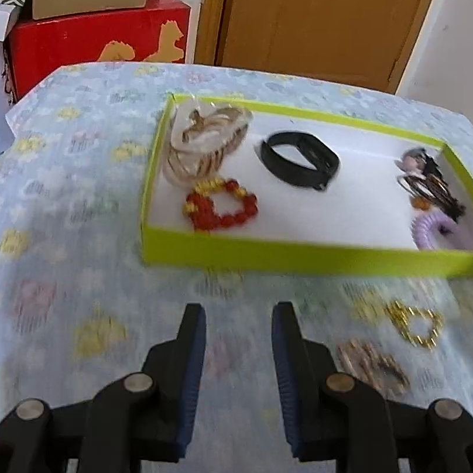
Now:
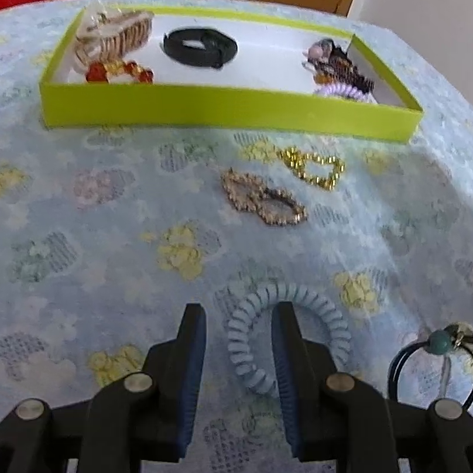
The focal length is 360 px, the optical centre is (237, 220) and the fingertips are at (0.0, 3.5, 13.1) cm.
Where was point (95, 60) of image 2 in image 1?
[195, 179]
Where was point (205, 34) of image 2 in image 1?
[303, 140]
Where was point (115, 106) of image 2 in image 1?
[226, 256]
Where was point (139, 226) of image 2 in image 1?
[261, 404]
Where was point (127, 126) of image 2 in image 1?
[235, 270]
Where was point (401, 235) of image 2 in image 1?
out of view
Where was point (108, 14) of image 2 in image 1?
[202, 111]
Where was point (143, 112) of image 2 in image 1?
[256, 262]
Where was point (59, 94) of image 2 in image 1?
[164, 240]
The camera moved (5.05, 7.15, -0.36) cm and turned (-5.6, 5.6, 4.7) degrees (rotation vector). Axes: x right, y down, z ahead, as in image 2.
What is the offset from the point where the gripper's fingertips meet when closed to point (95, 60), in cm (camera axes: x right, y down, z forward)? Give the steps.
In image 1: (195, 179)
Lens distortion: too large to triangulate
Estimated depth: about 24.2 cm
Right of the camera: about -10.9 cm
Down from the camera: about -12.3 cm
From the fingertips = (right, down, depth) - fingertips = (-10.9, -12.3, 24.2) - (0.0, 3.5, 13.1) = (-10.9, -15.8, 11.1) cm
Between the fingers? no
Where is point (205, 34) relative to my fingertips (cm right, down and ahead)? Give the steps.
In image 1: (303, 140)
Lens distortion: too large to triangulate
Estimated depth: about 30.1 cm
Right of the camera: about -2.9 cm
Down from the camera: about -17.1 cm
From the fingertips = (right, down, depth) - fingertips = (-2.9, -17.1, 30.1) - (0.0, 3.5, 13.1) = (-2.9, -20.6, 17.0) cm
Between the fingers? no
